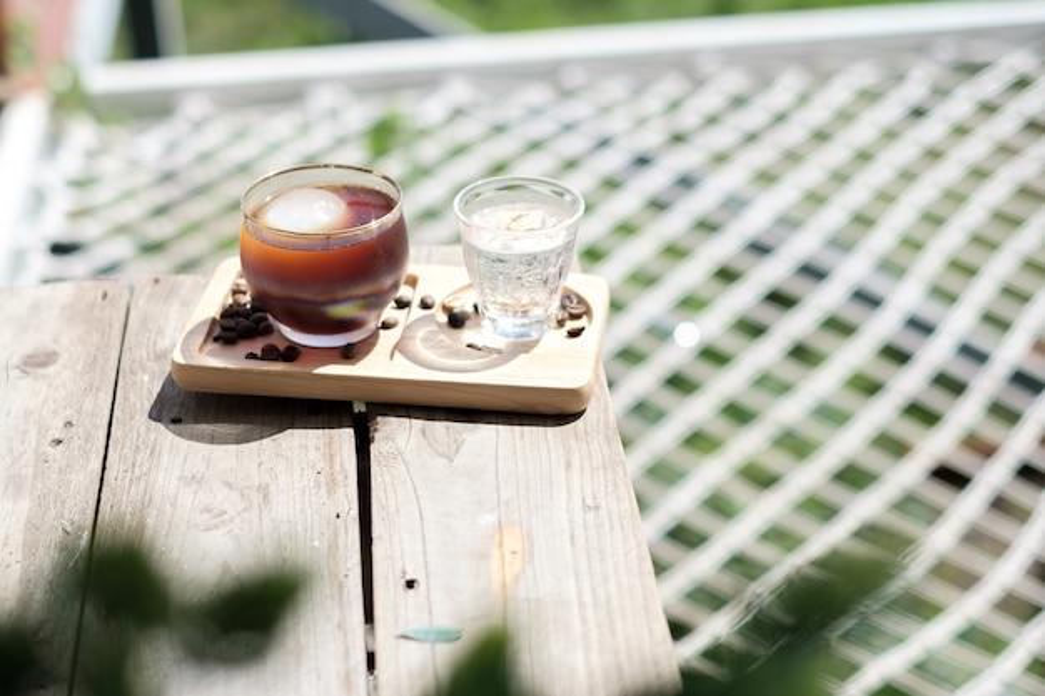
Estimate the distance that separates the clear drinking glass @ (324, 249) and the wooden serving tray @ (408, 354). Roughly is fine.
~67 millimetres.
How wide is the glass of water @ (518, 249) from the gripper's point of view? Roughly is fine.
~56 millimetres.
How wide is the clear drinking glass @ (324, 249), for grasping purposes? Roughly is fine.
~83 millimetres.
What's the distance from my viewpoint to the wooden serving tray? Roughly is fine.
~1033 millimetres.
how long the glass of water @ (518, 249) is? Roughly is fine.
~82 millimetres.
